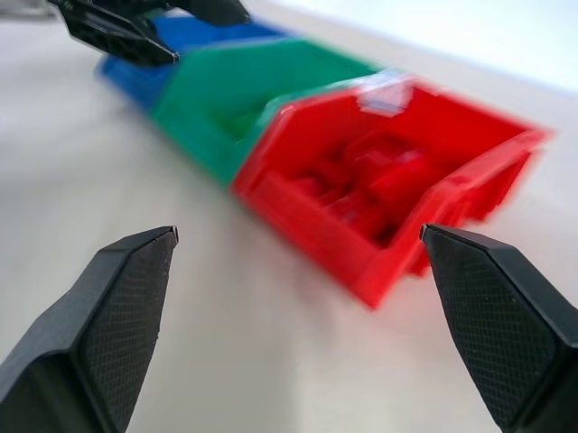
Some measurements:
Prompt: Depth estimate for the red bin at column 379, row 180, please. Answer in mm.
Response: about 214 millimeters

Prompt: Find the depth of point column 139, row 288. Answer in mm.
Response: about 75 millimeters

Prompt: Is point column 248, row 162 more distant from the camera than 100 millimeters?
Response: yes

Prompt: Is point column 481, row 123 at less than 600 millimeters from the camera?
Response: yes

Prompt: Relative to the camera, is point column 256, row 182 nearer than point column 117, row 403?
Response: no

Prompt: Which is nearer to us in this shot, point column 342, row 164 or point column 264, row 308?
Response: point column 264, row 308

